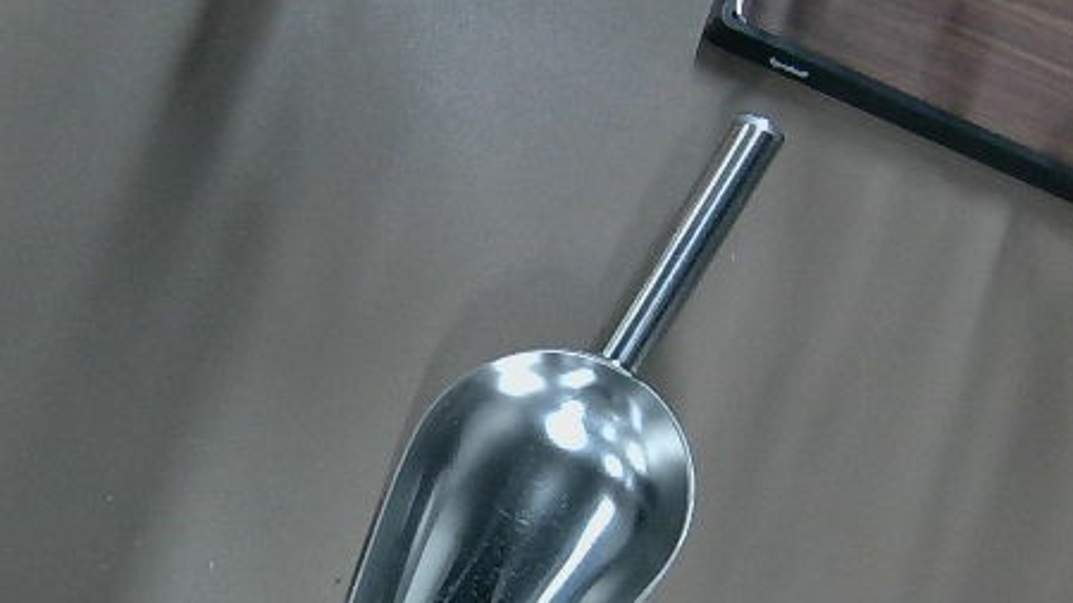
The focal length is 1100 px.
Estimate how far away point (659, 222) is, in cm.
41.3
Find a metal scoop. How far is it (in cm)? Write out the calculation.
Location: (537, 504)
Edge pixels: (502, 358), (691, 516)
Span in the image = sqrt((691 - 502)^2 + (516 - 358)^2) = 246 px
True span: about 8.2 cm
Distance = focal length * true span / span in the image = 1100 * 8.2 / 246 = 36.7 cm
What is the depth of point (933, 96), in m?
0.418
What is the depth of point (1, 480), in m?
0.388
